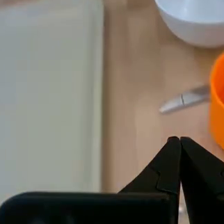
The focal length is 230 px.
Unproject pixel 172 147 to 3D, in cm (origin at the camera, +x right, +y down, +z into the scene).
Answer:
(2.4, 1.4, 8.8)

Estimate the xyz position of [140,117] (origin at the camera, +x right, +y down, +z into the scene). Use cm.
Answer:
(3.6, 0.6, 27.8)

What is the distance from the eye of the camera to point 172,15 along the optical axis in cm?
25.0

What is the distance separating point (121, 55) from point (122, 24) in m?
0.07

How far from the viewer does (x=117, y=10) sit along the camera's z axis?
0.40 meters

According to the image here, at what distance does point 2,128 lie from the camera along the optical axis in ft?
1.10

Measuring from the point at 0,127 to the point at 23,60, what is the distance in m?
0.12

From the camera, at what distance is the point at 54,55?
1.268ft

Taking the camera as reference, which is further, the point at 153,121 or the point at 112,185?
the point at 153,121

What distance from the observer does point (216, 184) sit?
0.190 feet

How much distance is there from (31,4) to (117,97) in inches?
11.59

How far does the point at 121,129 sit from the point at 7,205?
0.787ft

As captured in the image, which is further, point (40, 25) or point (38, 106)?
point (40, 25)

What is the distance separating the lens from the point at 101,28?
1.165 ft

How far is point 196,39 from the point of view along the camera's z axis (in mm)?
259

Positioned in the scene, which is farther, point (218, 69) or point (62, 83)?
point (62, 83)

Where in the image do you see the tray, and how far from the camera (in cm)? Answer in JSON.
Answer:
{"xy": [11, 86], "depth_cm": 37.6}

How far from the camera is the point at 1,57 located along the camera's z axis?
0.42 m
